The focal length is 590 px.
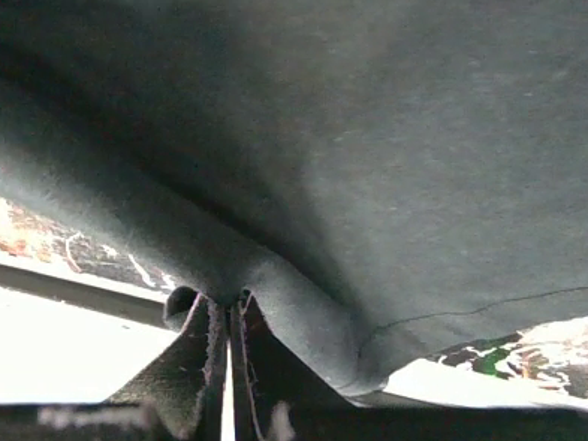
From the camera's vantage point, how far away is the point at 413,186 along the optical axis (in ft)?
0.54

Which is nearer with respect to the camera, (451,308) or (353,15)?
(353,15)

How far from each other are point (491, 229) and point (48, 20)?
0.442 feet

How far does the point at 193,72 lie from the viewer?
0.14 meters

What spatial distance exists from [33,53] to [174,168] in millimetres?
51

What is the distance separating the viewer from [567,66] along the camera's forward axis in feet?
0.41

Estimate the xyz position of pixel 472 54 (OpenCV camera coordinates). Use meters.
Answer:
(0.036, -0.034, 0.124)

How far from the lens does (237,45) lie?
0.13 meters

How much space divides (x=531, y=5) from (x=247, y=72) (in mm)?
61

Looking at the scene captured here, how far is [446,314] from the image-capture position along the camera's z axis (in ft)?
0.76

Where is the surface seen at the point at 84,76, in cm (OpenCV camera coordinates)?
(-5.5, -3.8, 14.8)

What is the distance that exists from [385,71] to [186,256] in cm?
8.3

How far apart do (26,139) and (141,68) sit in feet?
0.13

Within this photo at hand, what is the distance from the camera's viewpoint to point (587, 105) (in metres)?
0.13

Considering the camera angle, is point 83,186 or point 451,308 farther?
point 451,308

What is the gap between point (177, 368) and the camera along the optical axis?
0.297 feet

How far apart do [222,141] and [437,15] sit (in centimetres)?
6.8

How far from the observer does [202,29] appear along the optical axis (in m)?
0.13

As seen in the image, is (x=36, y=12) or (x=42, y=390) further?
(x=42, y=390)

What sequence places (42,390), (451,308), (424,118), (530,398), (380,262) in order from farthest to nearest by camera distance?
(42,390) → (530,398) → (451,308) → (380,262) → (424,118)

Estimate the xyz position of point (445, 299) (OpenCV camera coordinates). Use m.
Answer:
(0.055, 0.029, 0.222)

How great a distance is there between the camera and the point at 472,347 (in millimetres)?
256

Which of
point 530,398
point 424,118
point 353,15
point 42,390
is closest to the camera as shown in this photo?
point 353,15
